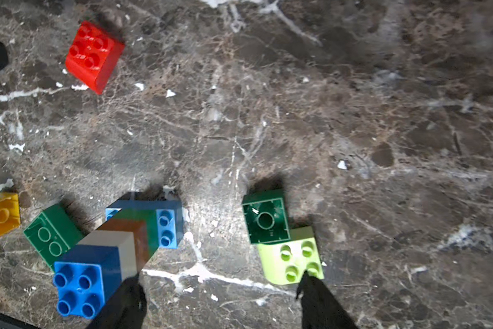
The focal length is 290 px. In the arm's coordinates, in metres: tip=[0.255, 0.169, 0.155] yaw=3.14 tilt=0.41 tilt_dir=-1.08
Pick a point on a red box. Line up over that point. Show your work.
Red box: pixel (93, 55)
Going straight down, the gripper lands at: (255, 172)
Error right in the image ≈ -0.130 m
Error up in the image ≈ 0.088 m
Image right, in the arm's axes = (cos(yaw), sin(yaw)) = (cos(3.14), sin(3.14)) = (-1.000, 0.002)
Image up, in the arm's axes = (-sin(yaw), cos(yaw)) = (-0.002, -1.000)
Move = error right * image right + error up * image up = -0.130 * (-1.000, 0.002) + 0.088 * (-0.002, -1.000) = (0.130, -0.088) m
Target = tip + move = (0.255, 0.169) + (0.130, -0.088) = (0.385, 0.081) m
Length of the move = sqrt(0.130^2 + (-0.088)^2) = 0.157 m
Lined up before the move (within 0.02 m)? 0.157 >= 0.02, so no
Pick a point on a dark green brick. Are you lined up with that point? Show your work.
Dark green brick: pixel (262, 205)
Going straight down, the gripper lands at: (255, 172)
Error right in the image ≈ 0.007 m
Error up in the image ≈ -0.020 m
Image right, in the arm's axes = (cos(yaw), sin(yaw)) = (cos(3.14), sin(3.14)) = (-1.000, 0.002)
Image up, in the arm's axes = (-sin(yaw), cos(yaw)) = (-0.002, -1.000)
Move = error right * image right + error up * image up = 0.007 * (-1.000, 0.002) + (-0.020) * (-0.002, -1.000) = (-0.007, 0.020) m
Target = tip + move = (0.255, 0.169) + (-0.007, 0.020) = (0.248, 0.189) m
Length of the move = sqrt((-0.007)^2 + 0.020^2) = 0.021 m
Lined up (within 0.02 m)? 0.021 >= 0.02, so no
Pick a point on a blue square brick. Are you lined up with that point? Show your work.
Blue square brick: pixel (87, 278)
Going straight down, the gripper lands at: (255, 172)
Error right in the image ≈ -0.087 m
Error up in the image ≈ -0.038 m
Image right, in the arm's axes = (cos(yaw), sin(yaw)) = (cos(3.14), sin(3.14)) = (-1.000, 0.002)
Image up, in the arm's axes = (-sin(yaw), cos(yaw)) = (-0.002, -1.000)
Move = error right * image right + error up * image up = -0.087 * (-1.000, 0.002) + (-0.038) * (-0.002, -1.000) = (0.087, 0.038) m
Target = tip + move = (0.255, 0.169) + (0.087, 0.038) = (0.342, 0.207) m
Length of the move = sqrt(0.087^2 + 0.038^2) = 0.095 m
Lined up (within 0.02 m)? 0.095 >= 0.02, so no
